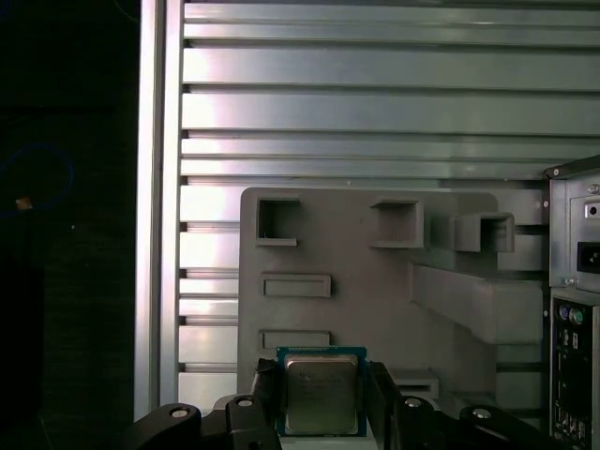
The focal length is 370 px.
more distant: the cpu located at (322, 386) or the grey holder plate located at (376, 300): The grey holder plate.
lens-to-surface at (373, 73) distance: 32.1 cm.
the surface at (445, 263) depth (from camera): 31.2 cm.
